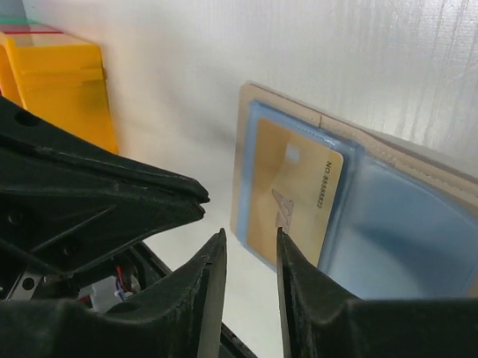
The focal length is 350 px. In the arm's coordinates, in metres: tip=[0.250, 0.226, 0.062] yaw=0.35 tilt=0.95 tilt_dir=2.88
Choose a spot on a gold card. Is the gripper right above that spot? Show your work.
Gold card: at (297, 171)
Where the gripper would land: (313, 214)
Gap right in the picture ≈ -0.012 m
Gap up in the picture ≈ 0.020 m
Picture right, in the arm's axes = (cos(yaw), sin(yaw)) = (cos(0.35), sin(0.35)) = (0.939, 0.343)
Picture up, in the arm's axes = (-sin(yaw), cos(yaw)) = (-0.343, 0.939)
Move = gap right × picture right + gap up × picture up = -0.012 × (0.939, 0.343) + 0.020 × (-0.343, 0.939) = (-0.018, 0.015) m
Goal = tip + move = (0.250, 0.226) + (-0.018, 0.015) = (0.232, 0.241) m
Distance to move = √((-0.018)² + 0.015²) = 0.023 m
Lined up (within 0.02 m)? 0.023 ≥ 0.02, so no
